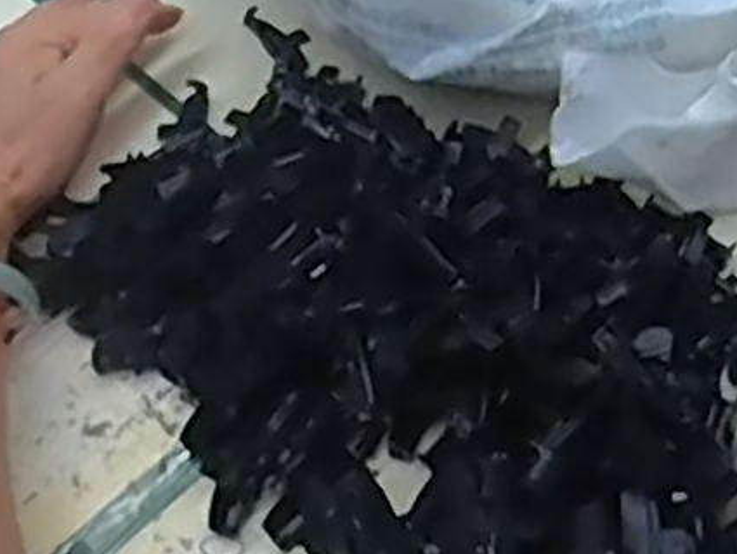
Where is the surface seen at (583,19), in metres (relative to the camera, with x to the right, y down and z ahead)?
(0.083, -0.099, 0.430)

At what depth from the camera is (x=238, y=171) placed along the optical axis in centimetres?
44.4

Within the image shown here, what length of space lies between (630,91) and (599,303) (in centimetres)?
8.8

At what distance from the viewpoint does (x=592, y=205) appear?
46.0cm

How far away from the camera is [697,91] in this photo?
44.1cm

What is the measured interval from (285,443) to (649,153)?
0.585ft

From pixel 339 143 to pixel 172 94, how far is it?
0.422 feet

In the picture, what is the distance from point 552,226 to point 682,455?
107 millimetres

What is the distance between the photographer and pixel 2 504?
382 millimetres

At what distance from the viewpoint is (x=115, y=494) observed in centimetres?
43.1

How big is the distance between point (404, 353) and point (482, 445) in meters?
0.042

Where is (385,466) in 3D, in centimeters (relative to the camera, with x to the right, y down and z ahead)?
(0.7, 7.0, 42.5)

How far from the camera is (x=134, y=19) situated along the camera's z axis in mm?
479

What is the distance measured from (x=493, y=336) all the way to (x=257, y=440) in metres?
0.094

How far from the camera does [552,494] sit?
37.2 centimetres

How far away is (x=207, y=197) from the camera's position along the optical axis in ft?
1.483

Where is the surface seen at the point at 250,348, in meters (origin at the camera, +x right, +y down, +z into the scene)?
(-0.042, 0.026, 0.420)

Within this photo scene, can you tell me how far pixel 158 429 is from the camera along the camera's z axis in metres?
0.443
